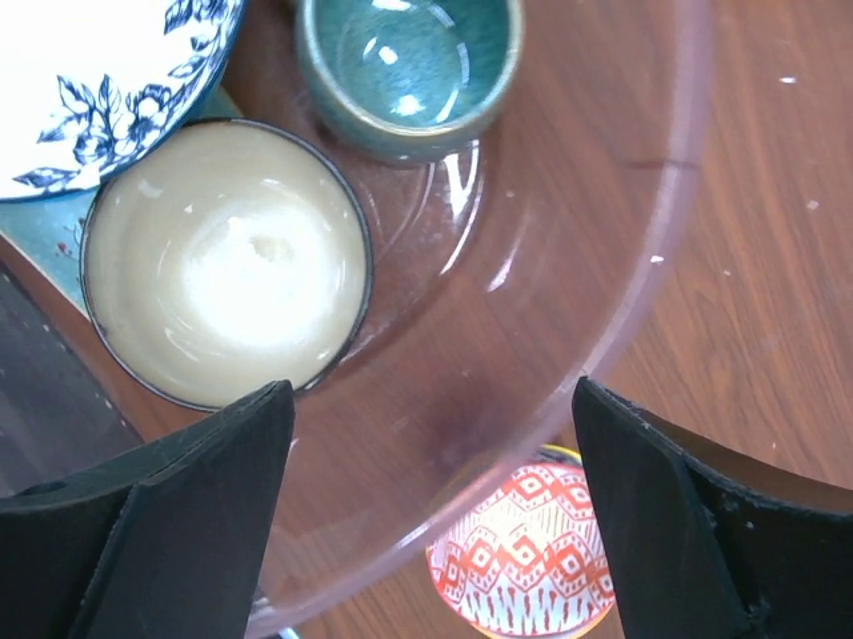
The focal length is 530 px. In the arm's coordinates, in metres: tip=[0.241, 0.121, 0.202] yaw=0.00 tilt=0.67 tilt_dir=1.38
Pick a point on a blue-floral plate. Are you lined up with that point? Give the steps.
Blue-floral plate: at (101, 76)
Spot straight below the gripper: (390, 291)
Gap right in the image ≈ -0.123 m
Gap up in the image ≈ 0.106 m
Image right, in the arm's axes = (cos(yaw), sin(yaw)) = (cos(0.00), sin(0.00)) = (1.000, 0.000)
Image up, in the arm's axes = (-sin(yaw), cos(yaw)) = (0.000, 1.000)
Move = gap right * image right + gap up * image up = -0.123 * (1.000, 0.000) + 0.106 * (0.000, 1.000) = (-0.123, 0.106) m
Goal = tip + move = (0.241, 0.121) + (-0.123, 0.106) = (0.118, 0.227) m
Distance to move = sqrt((-0.123)^2 + 0.106^2) = 0.162 m
Lined up (within 0.02 m)? 0.162 >= 0.02, so no
